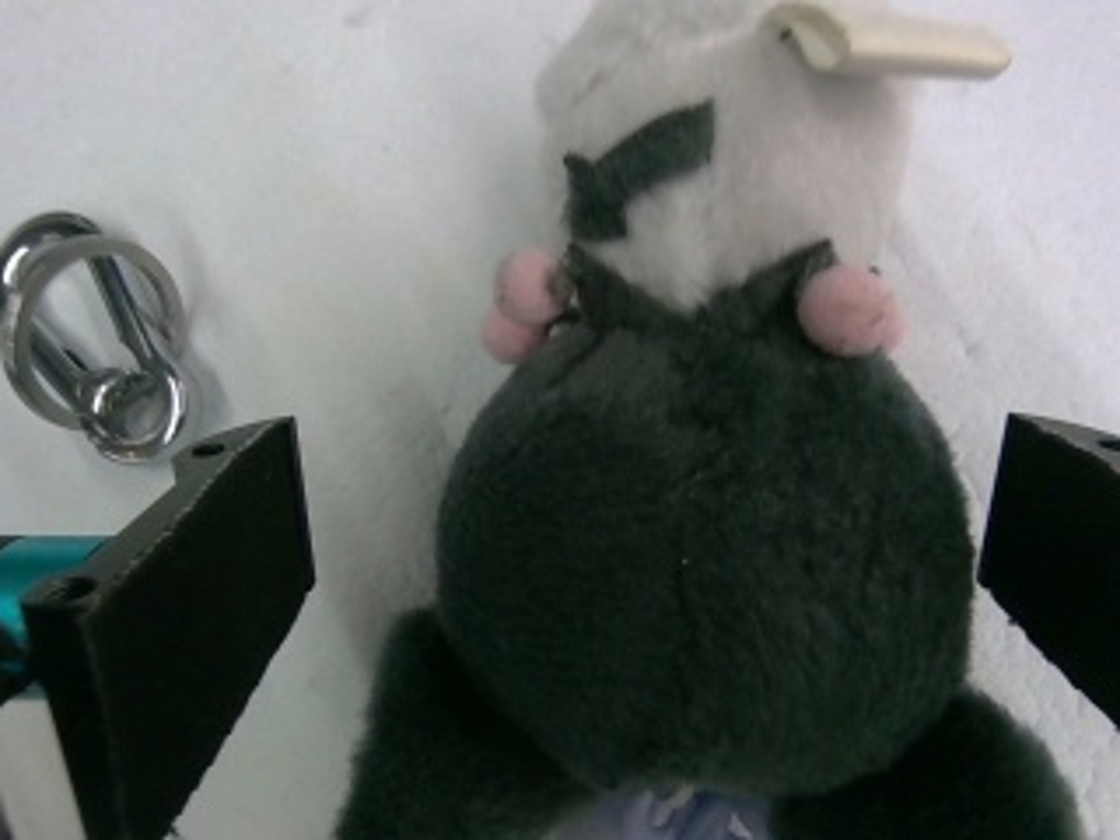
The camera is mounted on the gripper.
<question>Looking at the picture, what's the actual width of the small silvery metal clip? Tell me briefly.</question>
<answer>Looks like 2.9 cm.</answer>
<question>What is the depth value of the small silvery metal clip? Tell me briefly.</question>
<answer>12.5 cm, roughly.</answer>
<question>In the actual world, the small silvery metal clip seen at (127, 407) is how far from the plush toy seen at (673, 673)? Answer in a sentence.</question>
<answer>The distance is about 10.1 cm.</answer>
